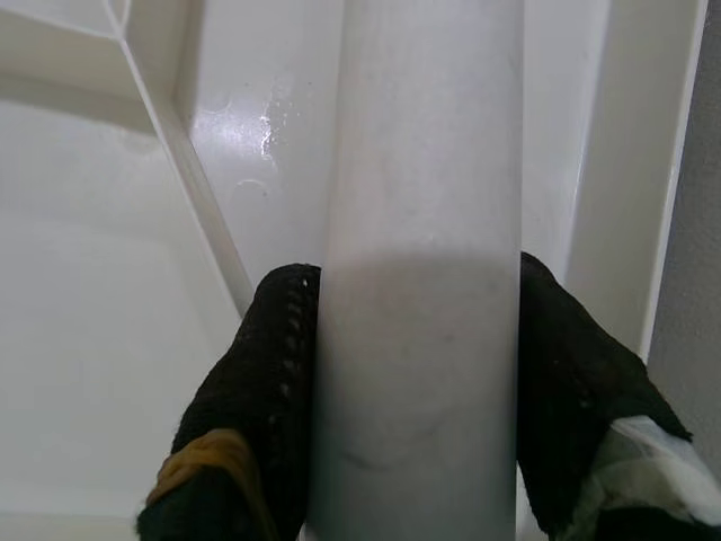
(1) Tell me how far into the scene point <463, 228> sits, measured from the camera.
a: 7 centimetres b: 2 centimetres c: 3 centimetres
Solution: a
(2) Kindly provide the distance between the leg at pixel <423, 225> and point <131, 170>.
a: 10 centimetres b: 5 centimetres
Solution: a
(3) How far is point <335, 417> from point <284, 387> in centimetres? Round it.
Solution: 1 centimetre
